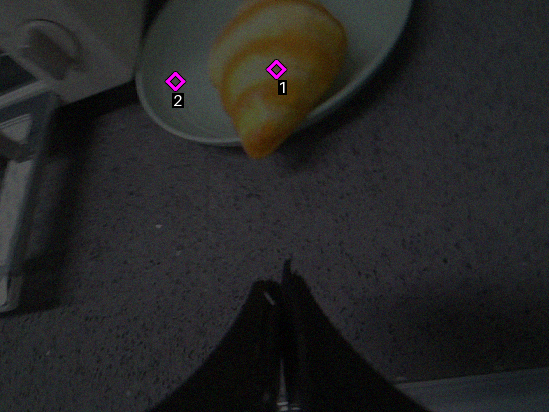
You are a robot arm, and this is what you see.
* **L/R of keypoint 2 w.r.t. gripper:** left
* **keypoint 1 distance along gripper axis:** 12.6 cm
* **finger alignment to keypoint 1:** left 0.1 cm, up 5.6 cm
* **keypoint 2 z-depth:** 31.8 cm
